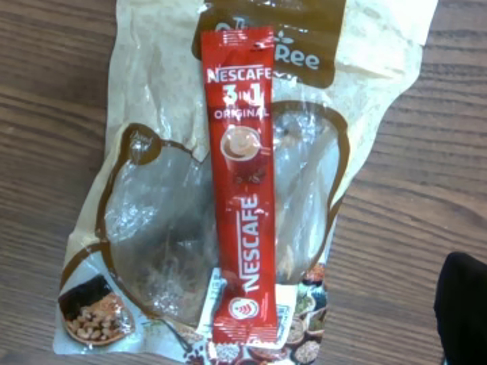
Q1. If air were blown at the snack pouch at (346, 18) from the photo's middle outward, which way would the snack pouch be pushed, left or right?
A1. Right

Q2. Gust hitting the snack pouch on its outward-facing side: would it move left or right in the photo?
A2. Left

